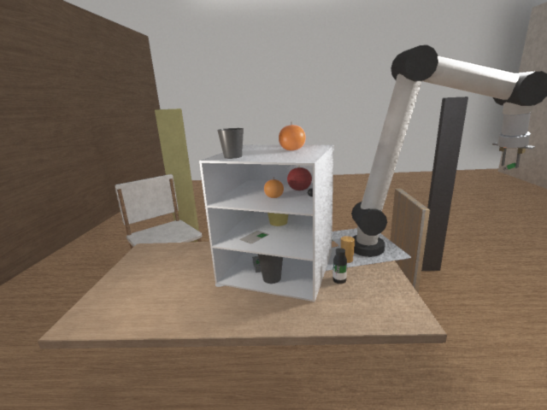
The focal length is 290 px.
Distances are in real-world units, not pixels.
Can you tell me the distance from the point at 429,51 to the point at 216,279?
37.21 inches

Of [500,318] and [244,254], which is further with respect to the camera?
[500,318]

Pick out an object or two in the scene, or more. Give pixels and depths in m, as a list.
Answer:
- cylinder (349,247): 1.017 m
- card (254,237): 0.955 m
- cup (232,142): 0.808 m
- bottle (339,266): 0.906 m

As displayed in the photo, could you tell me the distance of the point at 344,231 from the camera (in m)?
1.28

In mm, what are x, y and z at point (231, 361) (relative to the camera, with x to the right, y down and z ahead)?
(-236, 874, 1639)

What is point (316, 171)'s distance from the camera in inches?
29.26

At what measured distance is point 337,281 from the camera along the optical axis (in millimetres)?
927

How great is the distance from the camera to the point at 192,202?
273.1cm

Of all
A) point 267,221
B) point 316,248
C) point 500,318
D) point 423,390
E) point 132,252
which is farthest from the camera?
point 500,318

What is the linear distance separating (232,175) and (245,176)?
0.361ft

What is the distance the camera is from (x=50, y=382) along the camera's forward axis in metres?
1.57

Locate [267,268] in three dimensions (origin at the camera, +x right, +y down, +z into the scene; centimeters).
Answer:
(-2.0, 19.7, 91.0)

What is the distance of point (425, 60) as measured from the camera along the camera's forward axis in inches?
34.12

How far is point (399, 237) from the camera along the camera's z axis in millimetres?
2220

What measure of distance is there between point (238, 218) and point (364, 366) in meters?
1.14

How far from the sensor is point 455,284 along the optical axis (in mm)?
2198

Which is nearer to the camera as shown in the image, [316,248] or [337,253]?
[316,248]

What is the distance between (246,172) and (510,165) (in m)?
0.93
